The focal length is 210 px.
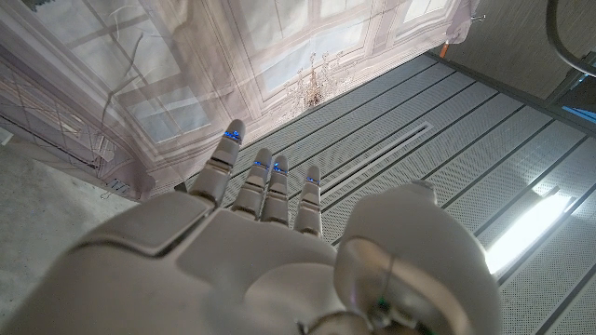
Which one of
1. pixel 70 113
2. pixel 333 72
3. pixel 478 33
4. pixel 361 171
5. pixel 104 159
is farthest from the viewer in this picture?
pixel 478 33

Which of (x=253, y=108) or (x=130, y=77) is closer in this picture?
(x=130, y=77)

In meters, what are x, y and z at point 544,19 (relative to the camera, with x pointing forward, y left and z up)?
(1.362, -1.592, 0.945)

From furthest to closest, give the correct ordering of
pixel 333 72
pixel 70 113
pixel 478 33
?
pixel 478 33 → pixel 333 72 → pixel 70 113

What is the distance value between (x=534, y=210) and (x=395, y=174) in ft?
2.50

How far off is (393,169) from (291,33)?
1181mm

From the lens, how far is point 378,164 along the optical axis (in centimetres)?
149.5

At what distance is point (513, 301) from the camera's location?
1.00m

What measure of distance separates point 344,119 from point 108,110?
152.7cm

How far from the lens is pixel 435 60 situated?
2.06 m

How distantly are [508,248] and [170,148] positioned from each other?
5.426 feet

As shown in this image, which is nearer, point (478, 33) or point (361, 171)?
point (361, 171)

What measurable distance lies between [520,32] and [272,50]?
6.538 ft

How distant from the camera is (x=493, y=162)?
1414 mm

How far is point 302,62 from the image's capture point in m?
0.63

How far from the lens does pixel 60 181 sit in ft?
2.13

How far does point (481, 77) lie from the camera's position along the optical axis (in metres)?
1.82

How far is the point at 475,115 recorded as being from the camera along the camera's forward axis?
164.9cm

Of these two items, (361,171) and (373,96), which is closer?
(361,171)

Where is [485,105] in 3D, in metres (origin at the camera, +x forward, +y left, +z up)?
(1.691, -1.503, 0.524)

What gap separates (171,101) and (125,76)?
101mm

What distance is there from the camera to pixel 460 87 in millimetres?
1830

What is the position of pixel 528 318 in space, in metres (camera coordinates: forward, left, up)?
(0.966, -1.056, -0.619)
